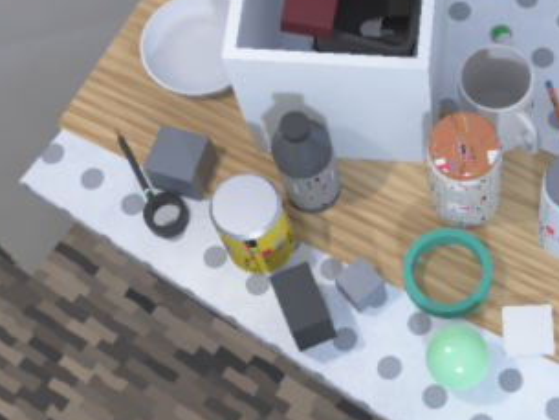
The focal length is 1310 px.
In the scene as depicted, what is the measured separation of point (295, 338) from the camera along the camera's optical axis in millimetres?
1346

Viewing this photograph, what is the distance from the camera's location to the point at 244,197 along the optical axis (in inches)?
53.00

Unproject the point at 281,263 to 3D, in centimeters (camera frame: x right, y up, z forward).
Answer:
(0.2, -5.7, 142.0)

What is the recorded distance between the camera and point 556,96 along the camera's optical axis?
145.3 centimetres

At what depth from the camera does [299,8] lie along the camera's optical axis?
4.474ft

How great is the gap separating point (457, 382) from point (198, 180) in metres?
0.362

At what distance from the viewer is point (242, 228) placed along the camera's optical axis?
1.333m

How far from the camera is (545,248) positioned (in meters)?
1.385

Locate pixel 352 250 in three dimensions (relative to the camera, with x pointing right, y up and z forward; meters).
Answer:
(0.079, -0.044, 1.426)

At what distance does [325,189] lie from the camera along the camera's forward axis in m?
1.401

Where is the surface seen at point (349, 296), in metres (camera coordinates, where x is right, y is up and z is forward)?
(0.073, -0.090, 1.374)

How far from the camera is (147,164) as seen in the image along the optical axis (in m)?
1.436

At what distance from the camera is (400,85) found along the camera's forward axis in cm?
128.7
